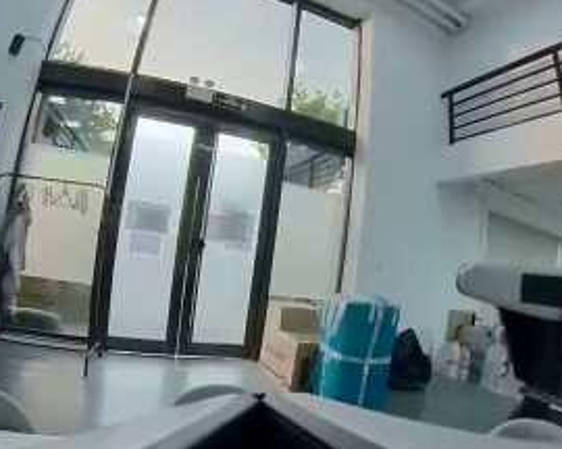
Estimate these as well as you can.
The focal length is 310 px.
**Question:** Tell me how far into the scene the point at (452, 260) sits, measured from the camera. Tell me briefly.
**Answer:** The camera is 3.76 metres from the point at (452, 260).

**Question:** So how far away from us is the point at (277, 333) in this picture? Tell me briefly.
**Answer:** Around 2.67 metres.

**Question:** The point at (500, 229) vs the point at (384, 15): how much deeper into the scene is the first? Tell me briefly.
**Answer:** It's 0.58 metres deeper.

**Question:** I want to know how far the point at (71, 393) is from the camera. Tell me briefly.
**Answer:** Around 1.64 metres.

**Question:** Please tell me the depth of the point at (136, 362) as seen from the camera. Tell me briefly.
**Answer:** Roughly 2.40 metres from the viewpoint.

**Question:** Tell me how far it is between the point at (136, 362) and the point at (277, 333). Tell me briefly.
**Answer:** Best guess: 1.27 metres.

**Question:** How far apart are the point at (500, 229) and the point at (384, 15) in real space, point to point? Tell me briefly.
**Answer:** I get 3.36 metres.

